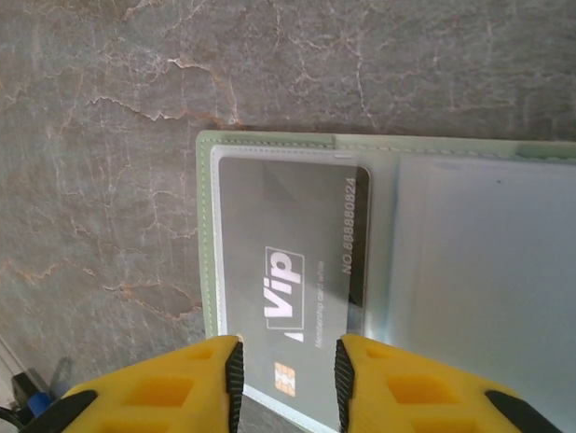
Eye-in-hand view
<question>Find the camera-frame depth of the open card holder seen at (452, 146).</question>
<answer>86 mm</answer>
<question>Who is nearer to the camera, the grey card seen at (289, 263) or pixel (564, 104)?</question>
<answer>Pixel (564, 104)</answer>
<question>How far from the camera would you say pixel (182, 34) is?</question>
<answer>132 mm</answer>
